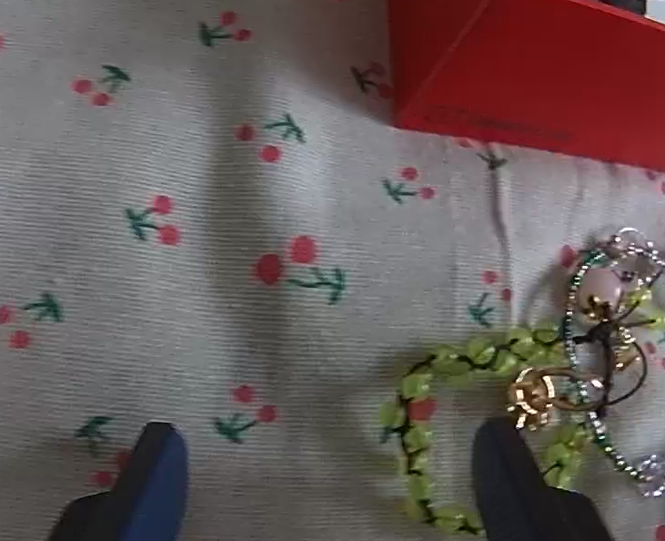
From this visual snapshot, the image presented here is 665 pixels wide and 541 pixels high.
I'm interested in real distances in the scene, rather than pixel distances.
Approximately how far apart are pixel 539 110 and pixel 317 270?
0.066 metres

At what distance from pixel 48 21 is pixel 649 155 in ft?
0.530

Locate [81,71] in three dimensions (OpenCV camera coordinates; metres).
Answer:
(-0.057, -0.045, 0.139)

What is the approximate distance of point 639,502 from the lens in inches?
5.89

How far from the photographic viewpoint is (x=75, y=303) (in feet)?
0.421

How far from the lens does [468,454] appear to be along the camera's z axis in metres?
0.141

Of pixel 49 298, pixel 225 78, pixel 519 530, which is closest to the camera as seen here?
pixel 519 530

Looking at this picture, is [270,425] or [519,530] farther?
[270,425]

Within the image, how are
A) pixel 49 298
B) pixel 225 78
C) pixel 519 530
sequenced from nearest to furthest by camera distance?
pixel 519 530 → pixel 49 298 → pixel 225 78

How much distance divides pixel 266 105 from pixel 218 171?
2.0cm

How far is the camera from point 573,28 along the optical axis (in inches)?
4.78

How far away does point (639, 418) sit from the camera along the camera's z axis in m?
0.157

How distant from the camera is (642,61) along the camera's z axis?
0.130 metres

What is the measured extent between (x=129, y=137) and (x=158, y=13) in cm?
3.3

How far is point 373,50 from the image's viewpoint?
16.4 centimetres

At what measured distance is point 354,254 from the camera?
14.6 cm

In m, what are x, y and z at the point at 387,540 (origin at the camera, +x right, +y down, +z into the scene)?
(0.011, 0.056, 0.130)

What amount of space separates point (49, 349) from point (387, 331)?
0.232 feet

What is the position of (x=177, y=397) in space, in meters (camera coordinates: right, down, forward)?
(-0.031, 0.025, 0.130)

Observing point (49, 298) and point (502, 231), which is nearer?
point (49, 298)

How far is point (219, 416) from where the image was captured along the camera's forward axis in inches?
5.14

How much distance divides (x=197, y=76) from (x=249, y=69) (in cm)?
1.2

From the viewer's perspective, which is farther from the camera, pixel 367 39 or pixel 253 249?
pixel 367 39
